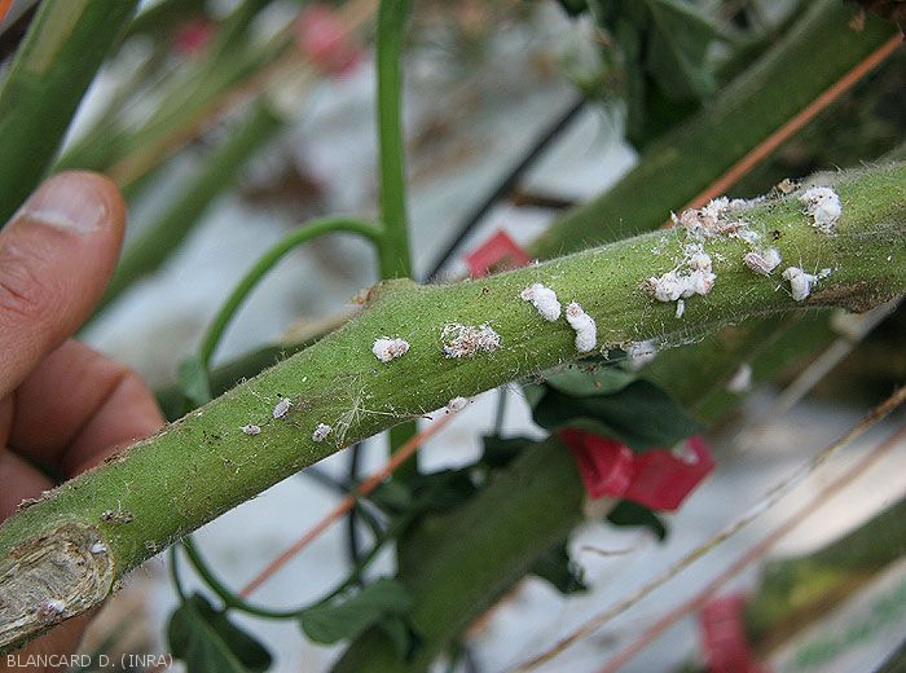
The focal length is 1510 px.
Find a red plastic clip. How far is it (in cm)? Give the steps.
Pixel: (638, 469)
Edges: (576, 460), (707, 475)
Span in the image = sqrt((707 - 576)**2 + (475 - 460)**2) = 132 px
Real span ~ 2.5 cm
Depth = focal length * real span / span in the image = 1510 * 2.5 / 132 = 28.6 cm
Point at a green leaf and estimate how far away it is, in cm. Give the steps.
Pixel: (620, 416)
Edges: (535, 408), (699, 425)
Span in the image = sqrt((699 - 535)**2 + (425 - 408)**2) = 165 px
Real span ~ 3.0 cm
Depth = focal length * real span / span in the image = 1510 * 3.0 / 165 = 27.5 cm
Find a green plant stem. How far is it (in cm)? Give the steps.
Pixel: (486, 572)
Edges: (364, 671), (571, 456)
Span in the image = sqrt((571 - 364)**2 + (671 - 456)**2) = 298 px
Real span ~ 5.6 cm
Depth = focal length * real span / span in the image = 1510 * 5.6 / 298 = 28.4 cm
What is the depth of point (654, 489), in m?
0.290
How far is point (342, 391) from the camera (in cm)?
22.3
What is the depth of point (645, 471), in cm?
28.7
